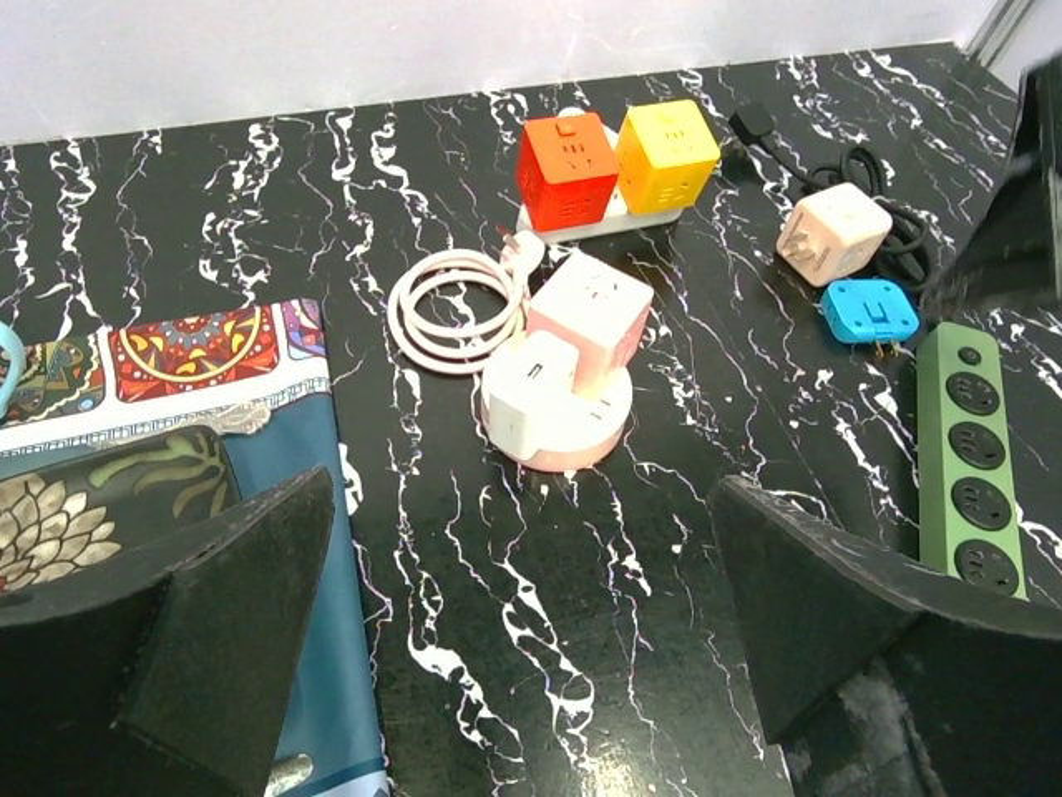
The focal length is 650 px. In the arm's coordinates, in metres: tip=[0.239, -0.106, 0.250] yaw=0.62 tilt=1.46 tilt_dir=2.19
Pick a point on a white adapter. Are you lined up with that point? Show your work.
White adapter: pixel (835, 231)
Spot straight below the gripper: (495, 691)
Offset right in the image ~ 0.247 m
Offset up in the image ~ 0.325 m
Image right, in the arm's axes = (cos(yaw), sin(yaw)) = (cos(0.62), sin(0.62)) = (0.814, 0.581)
Image up, in the arm's axes = (-sin(yaw), cos(yaw)) = (-0.581, 0.814)
Move = offset right * image right + offset up * image up = 0.247 * (0.814, 0.581) + 0.325 * (-0.581, 0.814) = (0.012, 0.408) m
Target = tip + move = (0.239, -0.106) + (0.012, 0.408) = (0.251, 0.302) m
Length of the move = sqrt(0.012**2 + 0.408**2) = 0.408 m
Lined up (within 0.02 m)? 0.408 >= 0.02, so no
